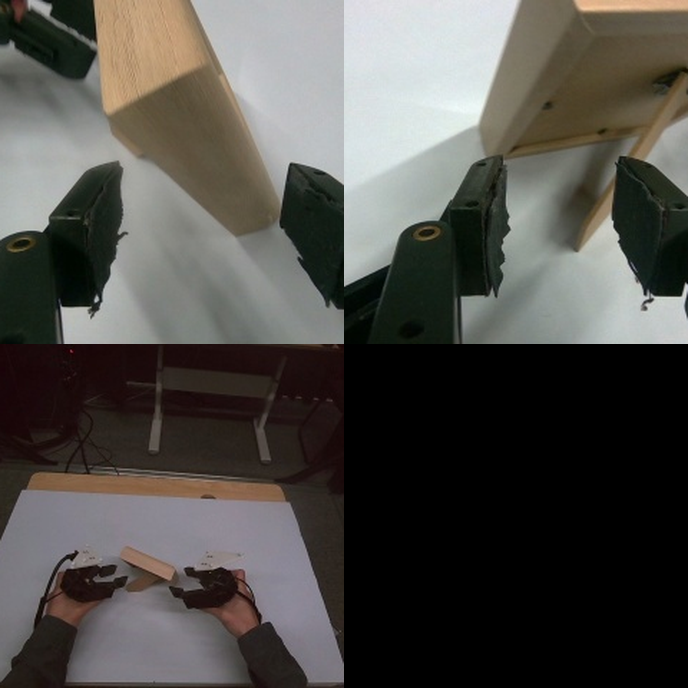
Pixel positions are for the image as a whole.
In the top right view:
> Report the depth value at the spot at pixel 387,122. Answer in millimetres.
~184 millimetres.
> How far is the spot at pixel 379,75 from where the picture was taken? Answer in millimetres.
~207 millimetres.
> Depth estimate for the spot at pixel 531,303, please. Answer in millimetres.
~134 millimetres.
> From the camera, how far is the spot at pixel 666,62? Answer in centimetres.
~11 centimetres.
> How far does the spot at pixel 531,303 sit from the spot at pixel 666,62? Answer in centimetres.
~11 centimetres.
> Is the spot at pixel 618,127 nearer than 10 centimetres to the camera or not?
No.
